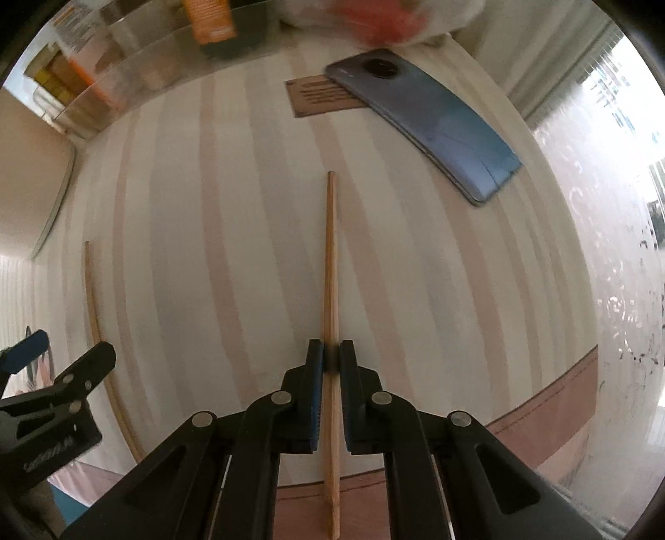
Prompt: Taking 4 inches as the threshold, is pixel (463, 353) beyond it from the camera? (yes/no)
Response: yes

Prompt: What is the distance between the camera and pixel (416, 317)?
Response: 5.3 inches

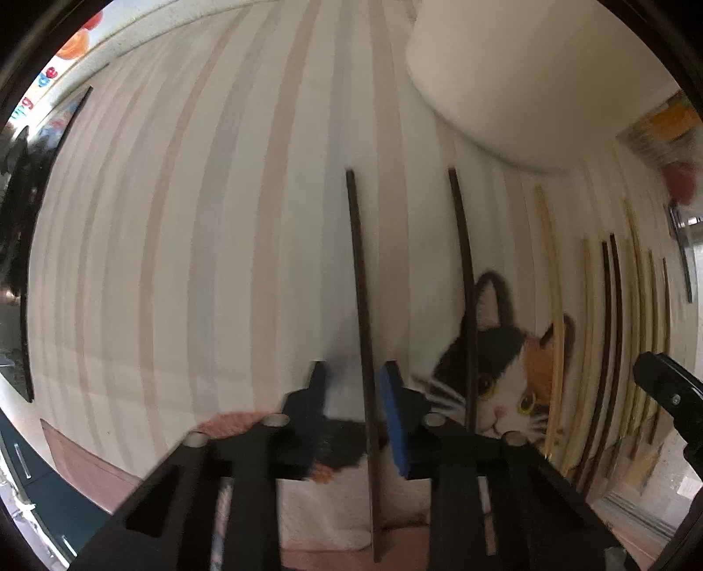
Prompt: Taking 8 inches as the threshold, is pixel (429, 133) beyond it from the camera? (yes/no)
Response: no

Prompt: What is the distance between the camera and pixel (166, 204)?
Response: 4.3 inches

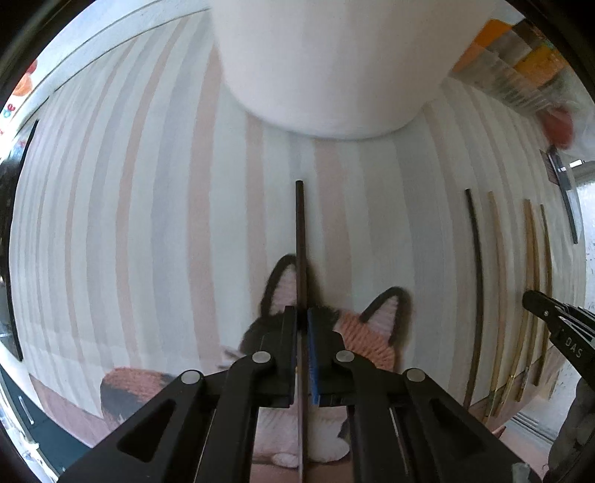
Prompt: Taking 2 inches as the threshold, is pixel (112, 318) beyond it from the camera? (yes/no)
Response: yes

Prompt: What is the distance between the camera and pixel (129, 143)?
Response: 4.4 inches

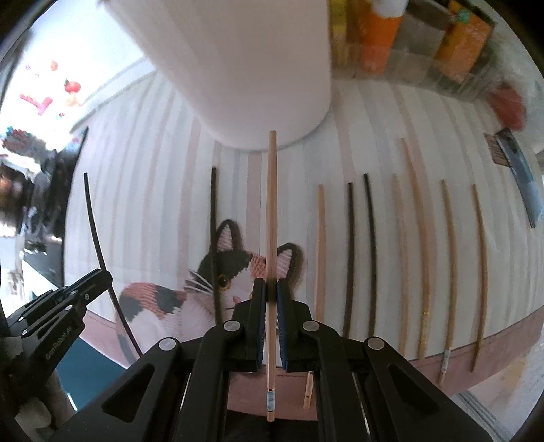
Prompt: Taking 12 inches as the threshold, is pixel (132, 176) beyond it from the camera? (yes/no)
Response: no

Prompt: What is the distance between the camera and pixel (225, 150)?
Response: 7.9 inches

